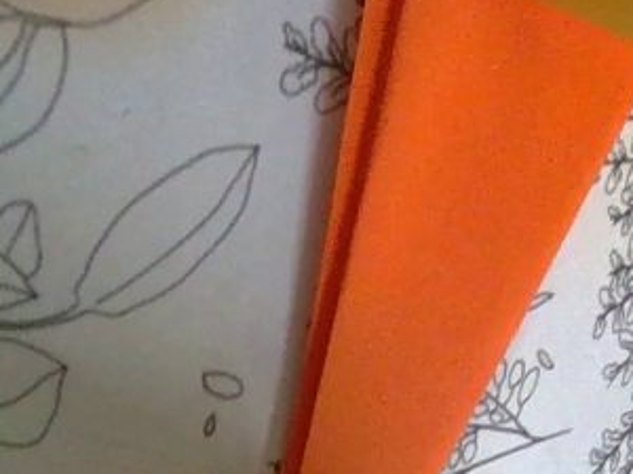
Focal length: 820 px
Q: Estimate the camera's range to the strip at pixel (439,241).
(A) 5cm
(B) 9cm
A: (B) 9cm
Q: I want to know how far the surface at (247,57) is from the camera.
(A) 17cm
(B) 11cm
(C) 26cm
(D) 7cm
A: (D) 7cm
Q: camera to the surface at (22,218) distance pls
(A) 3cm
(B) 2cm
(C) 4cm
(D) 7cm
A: (D) 7cm
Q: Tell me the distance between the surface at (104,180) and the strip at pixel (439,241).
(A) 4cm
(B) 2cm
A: (A) 4cm
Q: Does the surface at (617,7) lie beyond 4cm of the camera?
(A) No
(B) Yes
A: (B) Yes
